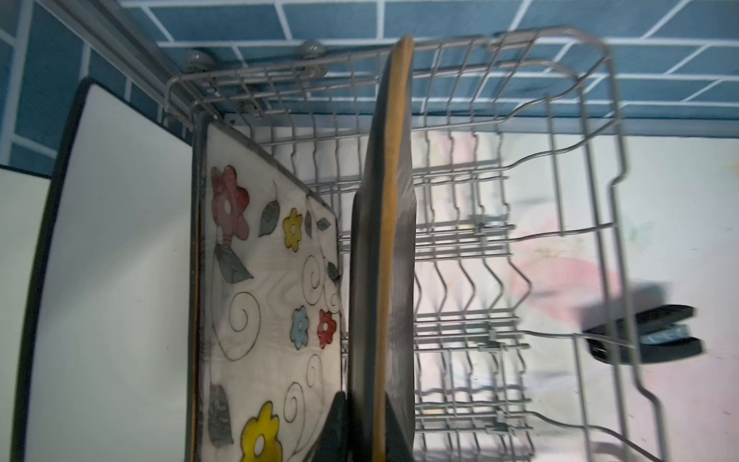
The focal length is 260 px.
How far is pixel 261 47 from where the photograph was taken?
10.68 inches

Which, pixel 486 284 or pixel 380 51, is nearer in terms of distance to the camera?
pixel 380 51

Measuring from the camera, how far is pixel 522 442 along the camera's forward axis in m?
0.30

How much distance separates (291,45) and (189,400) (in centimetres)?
30.0

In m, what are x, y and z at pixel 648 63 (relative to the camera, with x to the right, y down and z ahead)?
(0.293, -0.176, 0.265)

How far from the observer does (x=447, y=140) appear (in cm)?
33.3

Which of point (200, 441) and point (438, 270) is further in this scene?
point (438, 270)

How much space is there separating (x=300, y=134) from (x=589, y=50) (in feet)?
1.04

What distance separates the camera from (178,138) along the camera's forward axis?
0.583 feet

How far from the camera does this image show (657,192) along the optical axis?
31.2 cm

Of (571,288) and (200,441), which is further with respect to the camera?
(571,288)

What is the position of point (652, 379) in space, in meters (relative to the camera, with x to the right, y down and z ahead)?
(0.333, 0.140, 0.294)

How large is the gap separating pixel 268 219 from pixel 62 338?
112mm

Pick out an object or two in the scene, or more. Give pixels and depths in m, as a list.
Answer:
- flowered plate (271, 299): 0.178 m
- black-edged cream plate (112, 280): 0.144 m

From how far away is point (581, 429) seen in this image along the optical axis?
11.57 inches

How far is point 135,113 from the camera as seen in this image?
151 millimetres

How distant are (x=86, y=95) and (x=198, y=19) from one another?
17.5 centimetres

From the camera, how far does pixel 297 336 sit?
21.1 cm
